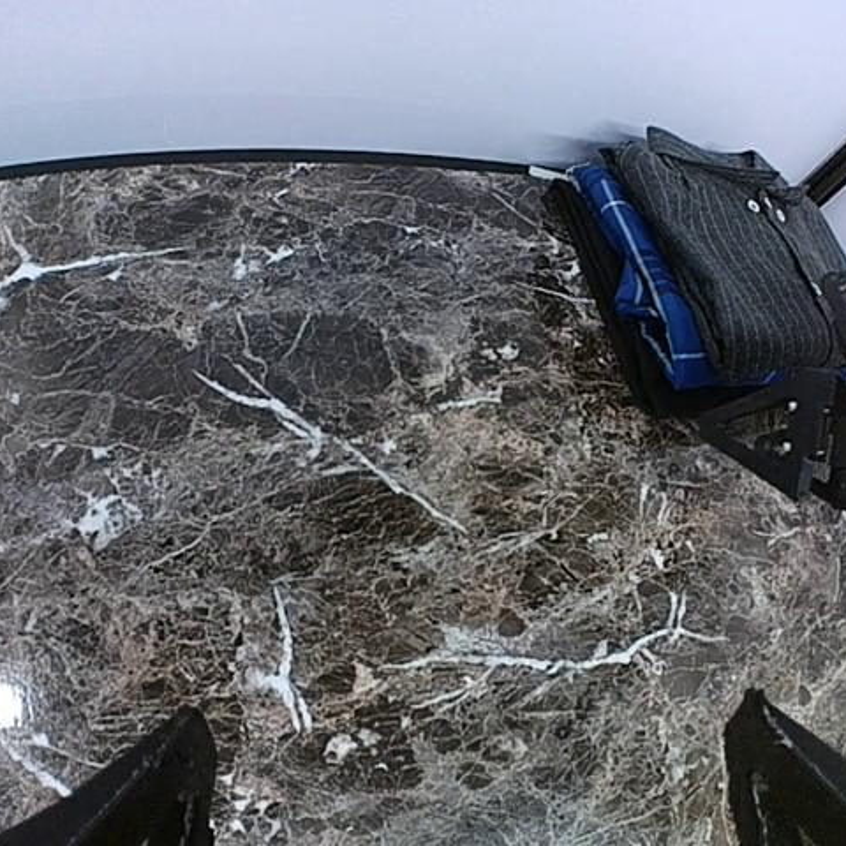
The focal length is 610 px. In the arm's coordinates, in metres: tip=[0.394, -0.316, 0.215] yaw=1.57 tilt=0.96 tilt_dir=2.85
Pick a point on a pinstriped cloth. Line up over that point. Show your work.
Pinstriped cloth: at (749, 247)
Going straight down, the gripper lands at: (310, 725)
Error right in the picture ~ 0.265 m
Error up in the picture ~ 0.303 m
Picture right, in the arm's axes = (cos(yaw), sin(yaw)) = (cos(1.57), sin(1.57)) = (0.001, 1.000)
Picture up, in the arm's axes = (-sin(yaw), cos(yaw)) = (-1.000, 0.001)
Move = error right * picture right + error up * picture up = 0.265 * (0.001, 1.000) + 0.303 * (-1.000, 0.001) = (-0.303, 0.265) m
Goal = tip + move = (0.394, -0.316) + (-0.303, 0.265) = (0.091, -0.051) m
Length of the move = sqrt((-0.303)**2 + 0.265**2) = 0.403 m
Lined up before the move (within 0.02 m)? 0.403 >= 0.02, so no
